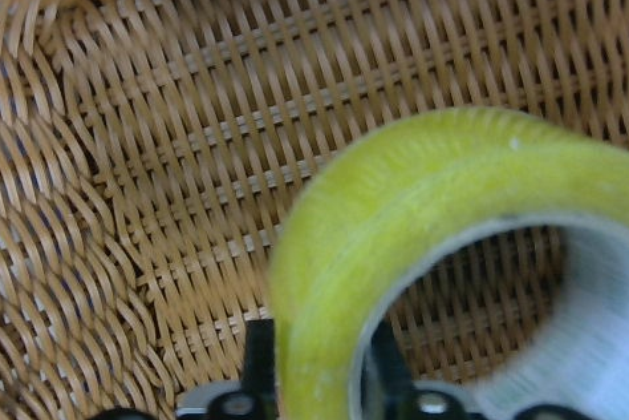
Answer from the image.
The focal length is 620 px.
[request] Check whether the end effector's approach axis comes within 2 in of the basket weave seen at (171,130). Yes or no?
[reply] no
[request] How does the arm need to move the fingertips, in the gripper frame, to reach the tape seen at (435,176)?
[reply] right by 1.0 in, up by 1.9 in, back by 0.3 in
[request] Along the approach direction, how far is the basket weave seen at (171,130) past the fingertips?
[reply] 2.5 in
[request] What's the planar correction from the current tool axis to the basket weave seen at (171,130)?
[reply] left by 1.9 in, up by 2.1 in
